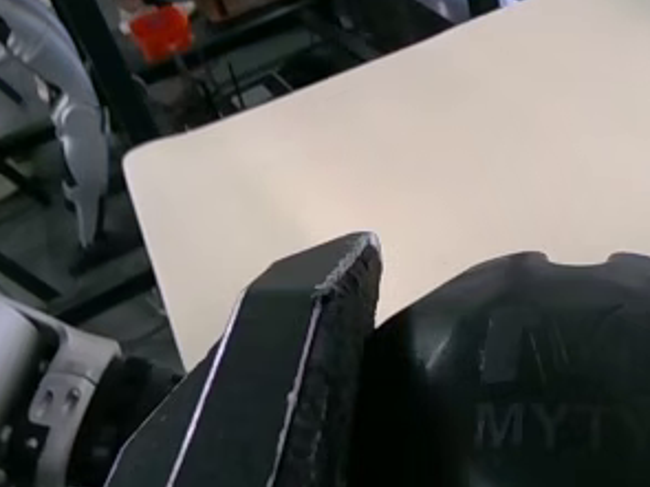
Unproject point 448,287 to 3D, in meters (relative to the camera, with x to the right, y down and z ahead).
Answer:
(0.012, 0.004, 0.087)

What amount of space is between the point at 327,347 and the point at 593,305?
0.079 ft

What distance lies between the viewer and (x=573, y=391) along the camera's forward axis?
2.78 inches

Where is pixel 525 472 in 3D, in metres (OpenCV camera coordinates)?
(0.016, 0.018, 0.068)

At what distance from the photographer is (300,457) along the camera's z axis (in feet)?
0.219

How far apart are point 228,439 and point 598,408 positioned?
0.029 meters

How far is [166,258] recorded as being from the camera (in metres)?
0.698

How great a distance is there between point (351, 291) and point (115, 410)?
12.93 inches

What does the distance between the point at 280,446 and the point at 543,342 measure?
0.025m

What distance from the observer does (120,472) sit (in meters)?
0.066

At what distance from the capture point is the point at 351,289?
0.085 meters

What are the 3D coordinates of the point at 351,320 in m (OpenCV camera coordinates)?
(0.003, 0.007, 0.084)

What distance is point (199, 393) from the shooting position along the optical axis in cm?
7.0

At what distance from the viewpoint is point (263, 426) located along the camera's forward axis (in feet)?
0.214

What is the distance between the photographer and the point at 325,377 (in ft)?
0.245

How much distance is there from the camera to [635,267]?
8.1 cm
